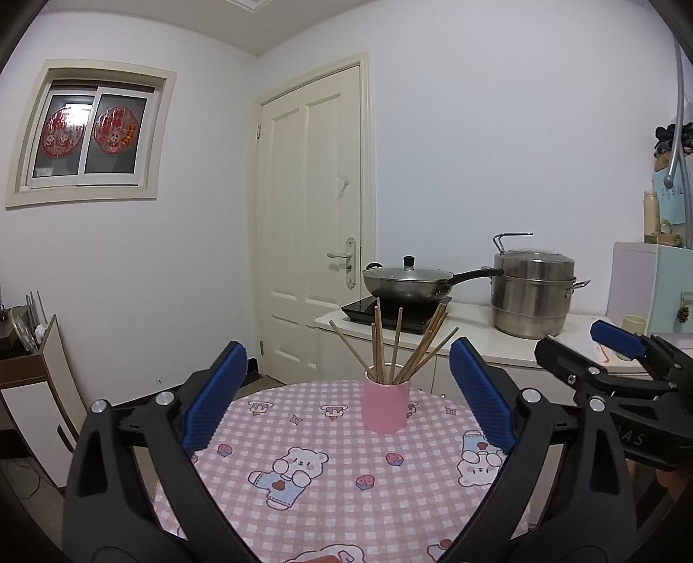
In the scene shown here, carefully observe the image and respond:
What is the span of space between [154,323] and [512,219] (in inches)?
74.18

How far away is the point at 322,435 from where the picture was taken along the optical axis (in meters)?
0.40

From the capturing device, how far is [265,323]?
177.9 centimetres

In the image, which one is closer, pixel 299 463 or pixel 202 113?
pixel 299 463

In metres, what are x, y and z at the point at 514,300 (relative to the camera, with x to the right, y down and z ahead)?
(0.459, 0.091, 0.642)

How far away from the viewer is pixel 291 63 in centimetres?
144.0

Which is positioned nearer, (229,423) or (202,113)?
(229,423)

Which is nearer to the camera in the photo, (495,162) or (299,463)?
(299,463)

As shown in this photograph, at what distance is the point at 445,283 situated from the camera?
772 mm

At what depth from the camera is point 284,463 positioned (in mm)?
323

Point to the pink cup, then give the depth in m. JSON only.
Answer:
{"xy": [386, 407], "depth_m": 0.396}

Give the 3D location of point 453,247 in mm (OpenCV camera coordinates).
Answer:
(428, -82, 1042)

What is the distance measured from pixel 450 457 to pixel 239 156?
1.96 metres

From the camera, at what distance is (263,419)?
1.410ft

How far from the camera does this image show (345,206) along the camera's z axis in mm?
1315

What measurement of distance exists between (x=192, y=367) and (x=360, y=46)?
2.23 meters

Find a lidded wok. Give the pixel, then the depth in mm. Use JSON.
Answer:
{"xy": [407, 286], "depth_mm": 772}

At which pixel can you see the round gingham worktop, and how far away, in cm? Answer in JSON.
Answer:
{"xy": [329, 438], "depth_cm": 39.2}

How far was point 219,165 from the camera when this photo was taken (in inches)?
60.86

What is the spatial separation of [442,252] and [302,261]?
2.596 ft
